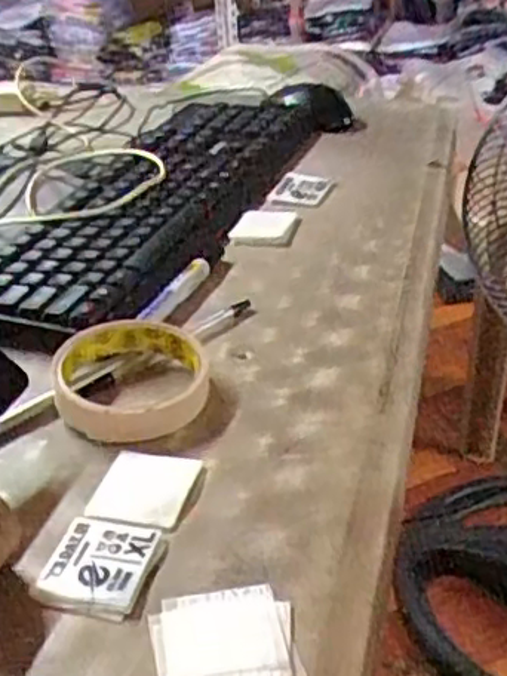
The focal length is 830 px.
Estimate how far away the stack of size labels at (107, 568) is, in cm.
35.8
